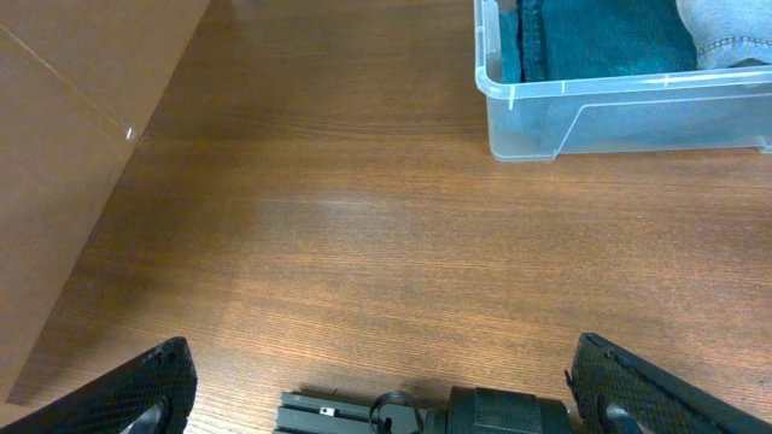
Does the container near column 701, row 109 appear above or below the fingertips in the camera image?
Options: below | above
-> above
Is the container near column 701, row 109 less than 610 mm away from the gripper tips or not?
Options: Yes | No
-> Yes
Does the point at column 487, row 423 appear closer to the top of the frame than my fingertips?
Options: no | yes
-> no
